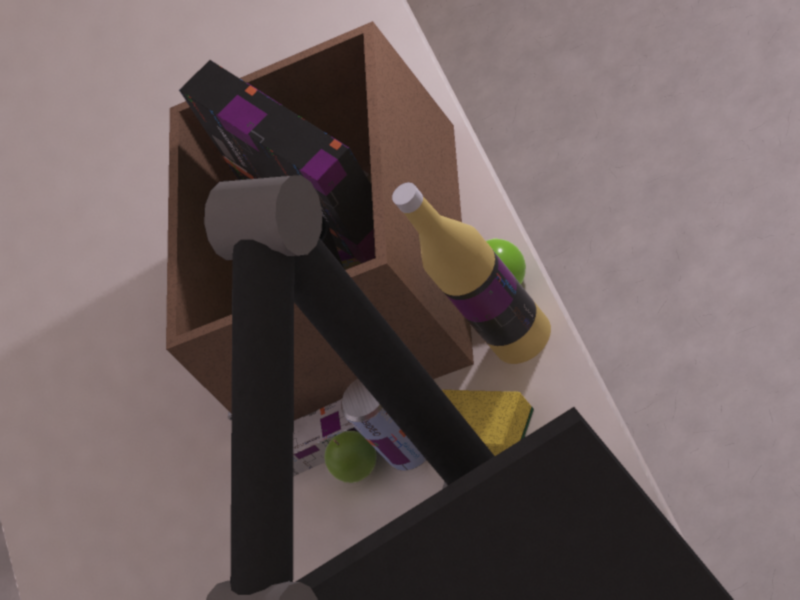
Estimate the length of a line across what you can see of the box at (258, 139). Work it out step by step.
Physical size ≈ 29.9 cm
Edges: (181, 87), (373, 218)
Size in pixels = √((373 − 181)² + (218 − 87)²) = 232 px
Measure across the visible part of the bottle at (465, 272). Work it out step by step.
Physical size ≈ 7.4 cm
Edges: (443, 291), (492, 250)
Size in pixels = √((492 − 443)² + (291 − 250)²) = 64 px
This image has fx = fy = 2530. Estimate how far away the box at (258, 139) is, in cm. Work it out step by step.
Distance from the camera = focal length × physical size ÷ size in pixels = 2530 × 29.9 ÷ 232 = 326.1 cm
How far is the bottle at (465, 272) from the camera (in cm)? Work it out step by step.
Distance from the camera = focal length × physical size ÷ size in pixels = 2530 × 7.4 ÷ 64 = 292.5 cm
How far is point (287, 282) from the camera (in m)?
2.434
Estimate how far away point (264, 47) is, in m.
3.597
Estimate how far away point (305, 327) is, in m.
2.987
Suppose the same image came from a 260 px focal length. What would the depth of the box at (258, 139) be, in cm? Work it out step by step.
Distance from the camera = focal length × physical size ÷ size in pixels = 260 × 29.9 ÷ 232 = 33.5 cm
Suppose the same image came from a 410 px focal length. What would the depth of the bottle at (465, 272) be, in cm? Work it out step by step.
Distance from the camera = focal length × physical size ÷ size in pixels = 410 × 7.4 ÷ 64 = 47.4 cm
